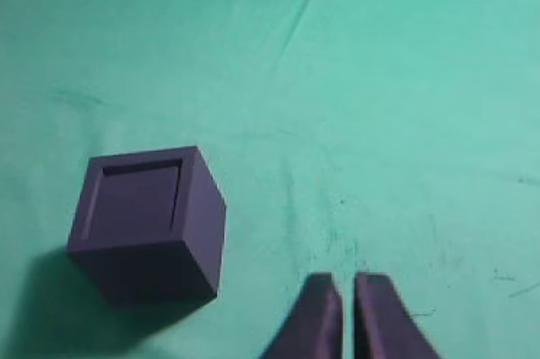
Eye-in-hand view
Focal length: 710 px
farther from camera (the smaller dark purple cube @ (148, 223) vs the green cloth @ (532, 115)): green cloth
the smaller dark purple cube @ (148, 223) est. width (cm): 11.0
